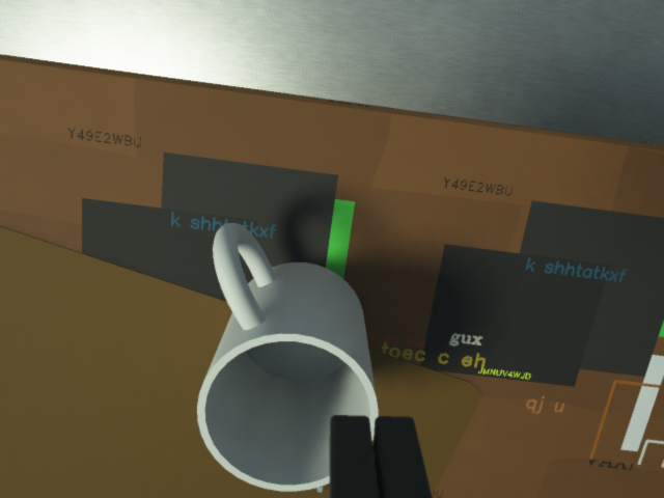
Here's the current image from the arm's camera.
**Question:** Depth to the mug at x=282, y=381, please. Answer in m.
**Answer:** roughly 0.294 metres

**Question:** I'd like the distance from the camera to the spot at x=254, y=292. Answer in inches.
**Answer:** roughly 10.1 inches

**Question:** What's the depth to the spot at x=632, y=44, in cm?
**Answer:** roughly 113.0 centimetres

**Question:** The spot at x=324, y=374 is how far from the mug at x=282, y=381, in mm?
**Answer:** roughly 23 millimetres

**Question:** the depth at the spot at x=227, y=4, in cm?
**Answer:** roughly 110.3 centimetres

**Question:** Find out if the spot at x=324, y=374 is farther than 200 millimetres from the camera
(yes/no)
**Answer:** yes

